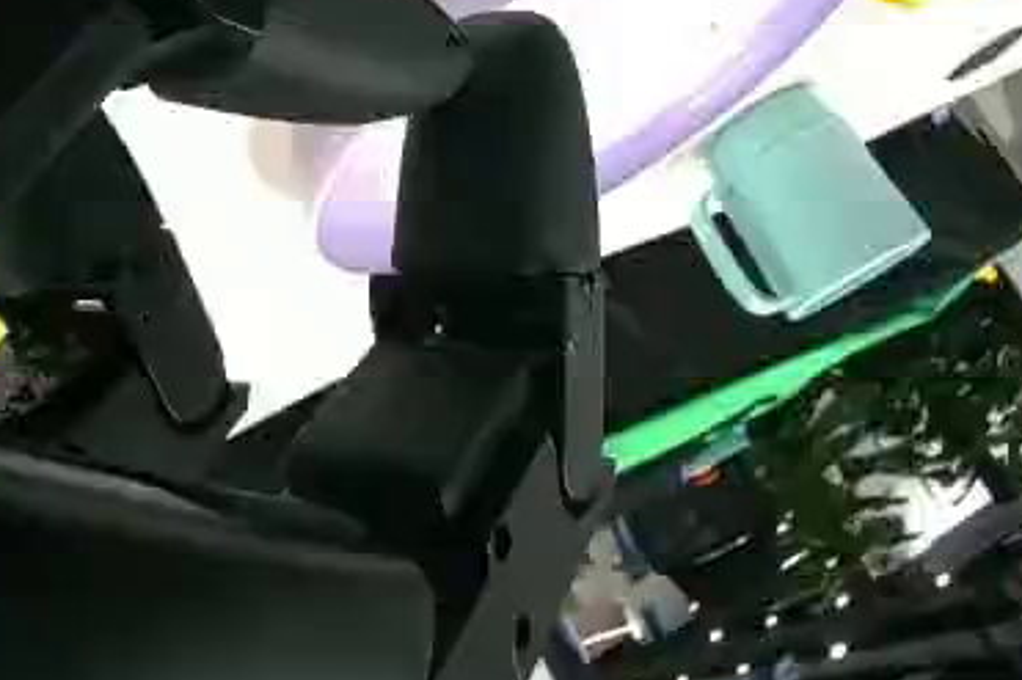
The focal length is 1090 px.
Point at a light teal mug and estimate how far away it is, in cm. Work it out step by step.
Position in the image: (822, 221)
Endpoints: (712, 263), (870, 153)
Size in the image = sqrt((870 - 712)^2 + (263 - 153)^2) = 193 px
True size ≈ 9.3 cm
Depth = focal length * true size / size in the image = 1090 * 9.3 / 193 = 52.5 cm
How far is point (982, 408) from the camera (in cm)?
385.3
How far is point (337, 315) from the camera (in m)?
0.489
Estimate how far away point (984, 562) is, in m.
4.585
